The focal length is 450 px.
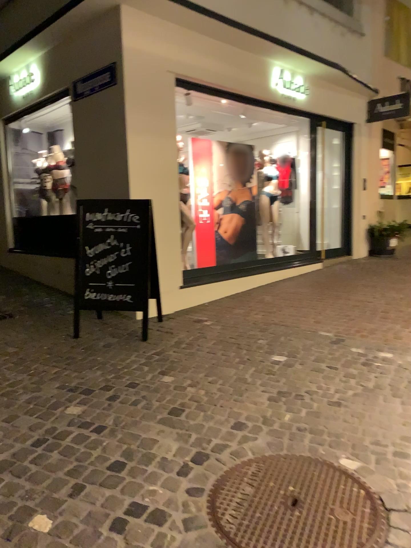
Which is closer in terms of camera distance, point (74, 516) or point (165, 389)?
point (74, 516)

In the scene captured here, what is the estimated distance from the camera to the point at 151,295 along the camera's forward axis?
4.64 m

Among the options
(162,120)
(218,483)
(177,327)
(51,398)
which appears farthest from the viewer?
(162,120)

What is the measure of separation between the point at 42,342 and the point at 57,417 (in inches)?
54.2

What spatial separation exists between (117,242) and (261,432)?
2182mm

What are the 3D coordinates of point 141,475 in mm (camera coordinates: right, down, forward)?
(-295, 966, 2113)

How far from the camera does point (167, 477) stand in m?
2.10

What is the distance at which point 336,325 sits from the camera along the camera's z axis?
427 cm

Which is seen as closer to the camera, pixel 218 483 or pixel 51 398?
pixel 218 483

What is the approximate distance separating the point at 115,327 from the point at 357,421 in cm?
245

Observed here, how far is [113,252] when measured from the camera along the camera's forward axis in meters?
4.00

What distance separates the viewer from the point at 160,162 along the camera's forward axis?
4.74 metres

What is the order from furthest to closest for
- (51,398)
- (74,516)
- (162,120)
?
(162,120)
(51,398)
(74,516)

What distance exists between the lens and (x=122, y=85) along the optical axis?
14.3ft

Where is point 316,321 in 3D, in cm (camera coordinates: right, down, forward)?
(109, 52, 441)

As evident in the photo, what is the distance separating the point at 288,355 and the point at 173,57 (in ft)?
10.8

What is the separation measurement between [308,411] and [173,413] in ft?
2.61

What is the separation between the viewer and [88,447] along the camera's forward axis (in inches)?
91.9

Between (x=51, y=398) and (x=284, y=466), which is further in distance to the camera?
(x=51, y=398)

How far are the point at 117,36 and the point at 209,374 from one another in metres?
3.27

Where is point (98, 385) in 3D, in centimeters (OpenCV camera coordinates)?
(-71, 79, 305)

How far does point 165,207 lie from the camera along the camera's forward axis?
4805mm

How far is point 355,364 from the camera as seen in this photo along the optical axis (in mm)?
3352
